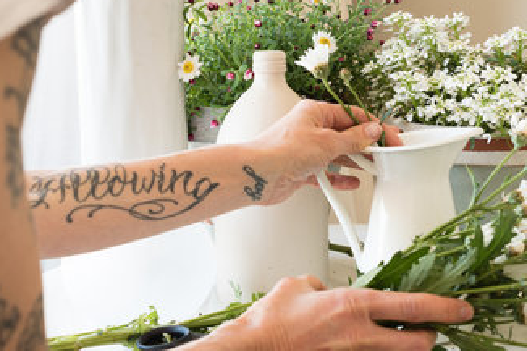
camera-to-white vase at (134, 126) distance = 1.5 metres
camera-to-white ceramic pitcher at (404, 191) distance = 1.4 metres
camera-to-bunch of white blooms at (466, 78) distance = 1.6 metres
camera-to-white ceramic bottle at (280, 224) distance = 1.5 metres
camera-to-flower pot at (484, 167) distance = 1.5 metres
gripper opening for the white ceramic bottle at (280, 224) = 0.1 metres
the bunch of white blooms at (466, 78) to the white ceramic pitcher at (404, 191) dist = 0.2 metres
